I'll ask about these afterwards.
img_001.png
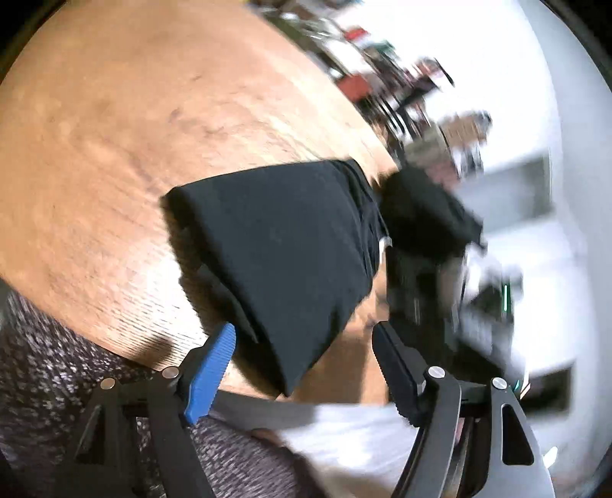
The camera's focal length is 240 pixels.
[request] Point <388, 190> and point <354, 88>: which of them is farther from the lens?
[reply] point <354, 88>
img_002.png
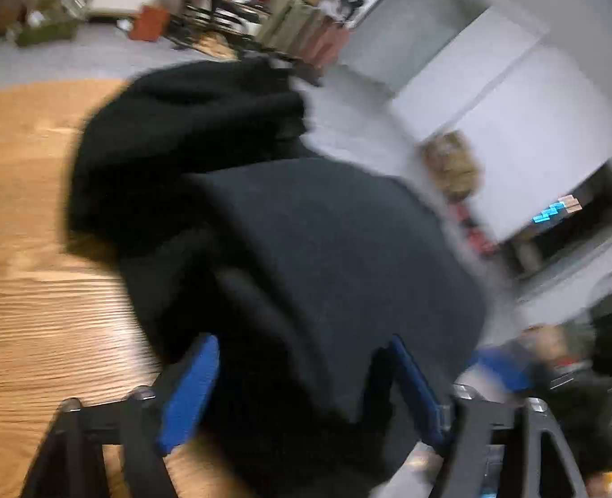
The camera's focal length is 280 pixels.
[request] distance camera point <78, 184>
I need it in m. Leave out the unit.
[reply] 0.21
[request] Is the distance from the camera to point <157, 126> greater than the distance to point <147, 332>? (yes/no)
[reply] No
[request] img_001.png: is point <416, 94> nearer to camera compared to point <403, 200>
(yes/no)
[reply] No
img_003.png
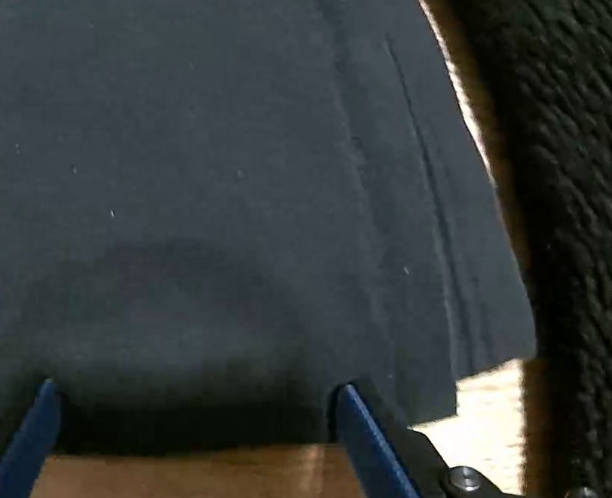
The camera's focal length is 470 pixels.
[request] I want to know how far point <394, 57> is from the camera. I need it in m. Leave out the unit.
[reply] 0.15
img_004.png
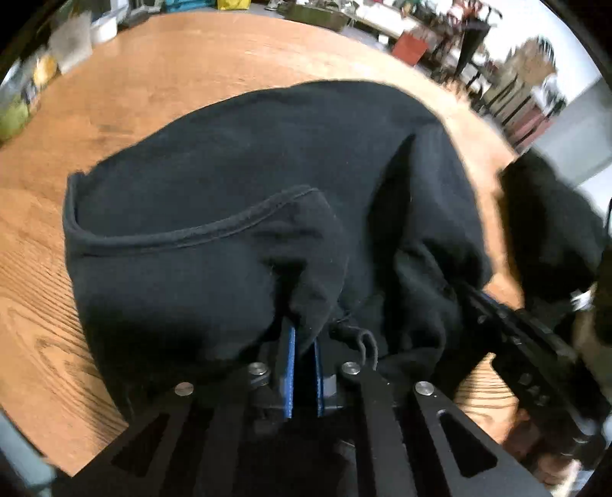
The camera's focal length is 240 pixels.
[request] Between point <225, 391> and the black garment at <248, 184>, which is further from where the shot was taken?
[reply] black garment at <248, 184>
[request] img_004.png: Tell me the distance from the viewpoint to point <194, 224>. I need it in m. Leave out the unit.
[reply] 0.11
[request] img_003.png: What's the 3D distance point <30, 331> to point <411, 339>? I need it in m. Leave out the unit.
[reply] 0.11
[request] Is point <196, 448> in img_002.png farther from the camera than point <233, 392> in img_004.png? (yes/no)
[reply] Yes
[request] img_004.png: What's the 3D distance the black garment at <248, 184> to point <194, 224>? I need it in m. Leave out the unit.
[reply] 0.04
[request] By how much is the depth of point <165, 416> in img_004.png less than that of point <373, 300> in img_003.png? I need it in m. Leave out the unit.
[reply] 0.08
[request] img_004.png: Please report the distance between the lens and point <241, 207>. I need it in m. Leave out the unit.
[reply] 0.12
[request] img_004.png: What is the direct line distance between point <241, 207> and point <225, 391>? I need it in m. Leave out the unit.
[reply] 0.09
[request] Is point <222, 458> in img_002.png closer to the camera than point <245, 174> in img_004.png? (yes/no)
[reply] No
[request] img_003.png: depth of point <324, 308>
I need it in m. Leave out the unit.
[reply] 0.13
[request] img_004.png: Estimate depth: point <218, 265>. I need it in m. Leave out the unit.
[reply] 0.11
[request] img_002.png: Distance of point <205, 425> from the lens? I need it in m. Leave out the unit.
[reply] 0.23
